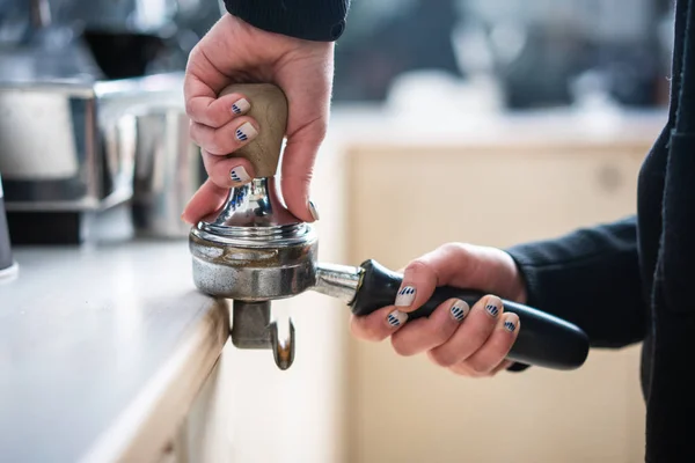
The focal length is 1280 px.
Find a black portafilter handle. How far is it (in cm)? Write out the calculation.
Location: (533, 322)
Endpoints: (361, 280), (586, 352)
Apparent size = √((586 − 361)² + (352 − 280)²) = 236 px
Actual size ≈ 12.8 cm
Distance from the camera = focal length × actual size ÷ apparent size = 1280 × 12.8 ÷ 236 = 69.4 cm
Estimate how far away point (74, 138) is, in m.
0.755
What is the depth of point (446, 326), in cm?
69.9
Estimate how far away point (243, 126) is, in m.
0.602
